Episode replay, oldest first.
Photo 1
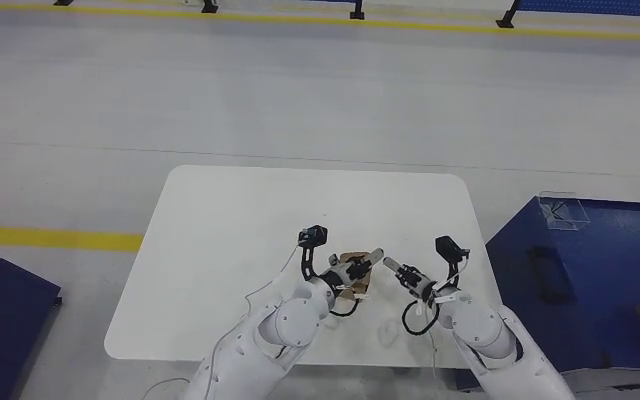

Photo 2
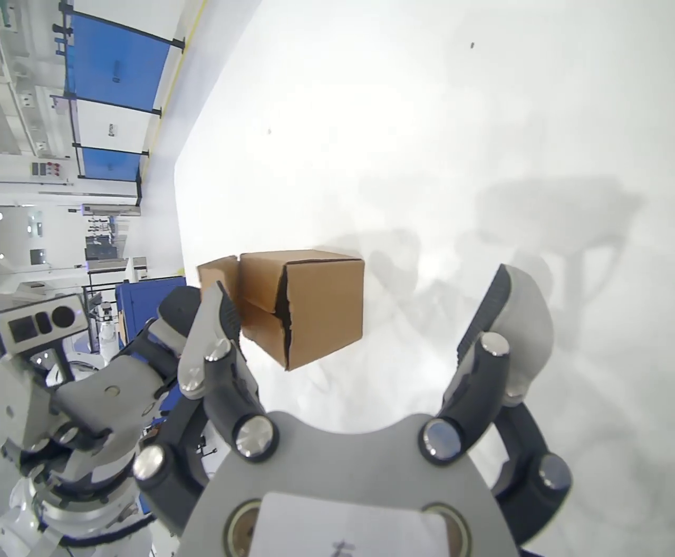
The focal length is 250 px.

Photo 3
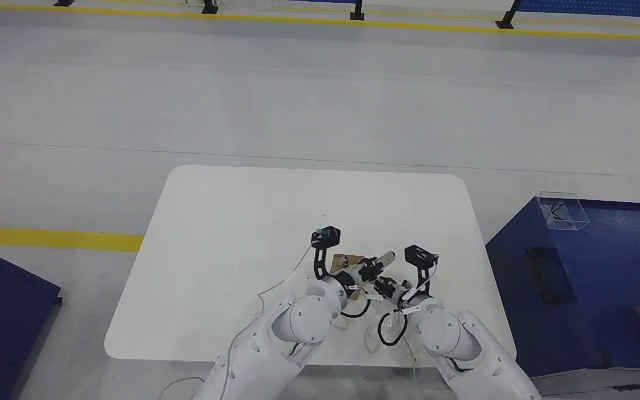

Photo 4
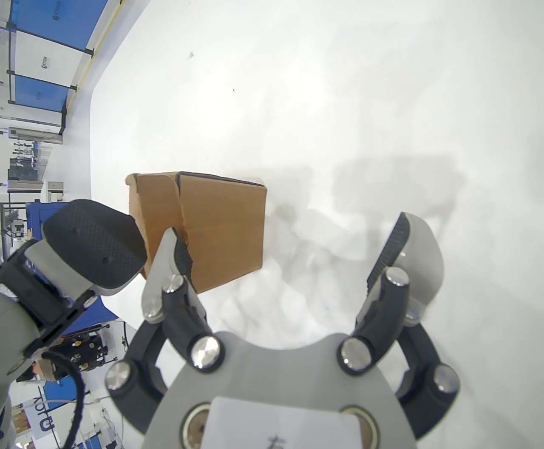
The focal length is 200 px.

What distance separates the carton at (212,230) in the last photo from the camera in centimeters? approx. 12.9 centimetres
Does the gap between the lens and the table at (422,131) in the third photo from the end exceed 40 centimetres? no
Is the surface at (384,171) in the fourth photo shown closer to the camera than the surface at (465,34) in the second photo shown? yes
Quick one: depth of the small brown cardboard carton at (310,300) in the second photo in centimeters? approx. 18.5 centimetres
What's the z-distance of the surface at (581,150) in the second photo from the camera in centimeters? approx. 12.4 centimetres
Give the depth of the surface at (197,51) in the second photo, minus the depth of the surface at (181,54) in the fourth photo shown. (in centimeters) 233.3 centimetres
